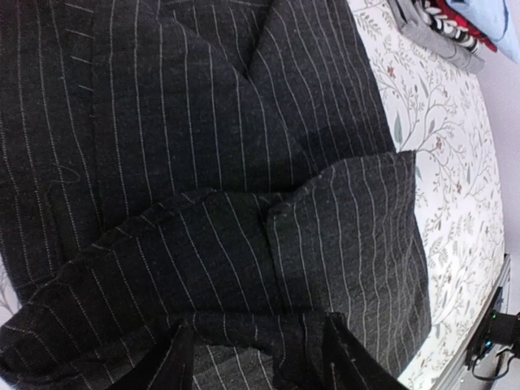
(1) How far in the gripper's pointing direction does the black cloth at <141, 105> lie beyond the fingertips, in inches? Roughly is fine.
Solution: roughly 2 inches
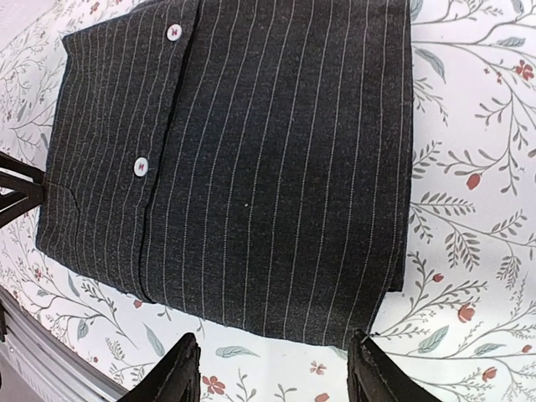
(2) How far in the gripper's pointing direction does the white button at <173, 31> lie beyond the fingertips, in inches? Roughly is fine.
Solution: roughly 5 inches
